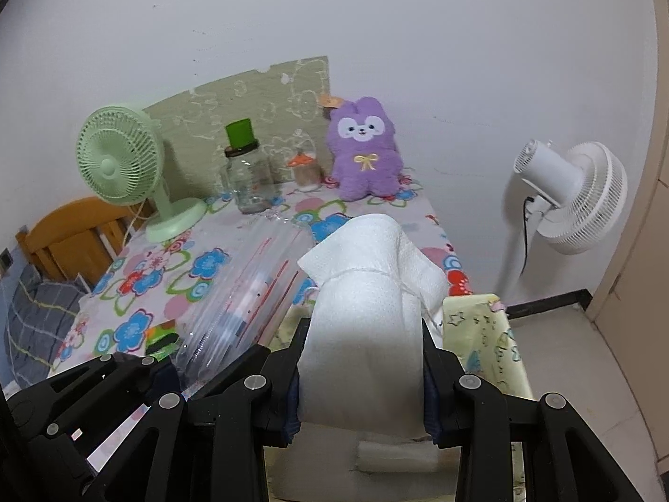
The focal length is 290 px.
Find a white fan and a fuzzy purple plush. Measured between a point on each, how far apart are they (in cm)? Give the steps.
White fan: pixel (580, 201), depth: about 48.7 cm
Fuzzy purple plush: pixel (368, 163), depth: about 52.3 cm
Difference across the image: about 46.1 cm
Depth difference = 52.3 - 48.7 = 3.6 cm
Straight-line distance = sqrt(difference across the image^2 + depth difference^2) = sqrt(46.1^2 + 3.6^2) = 46.2 cm
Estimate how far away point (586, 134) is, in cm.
60.6
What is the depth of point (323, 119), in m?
0.594
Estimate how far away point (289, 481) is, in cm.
18.0
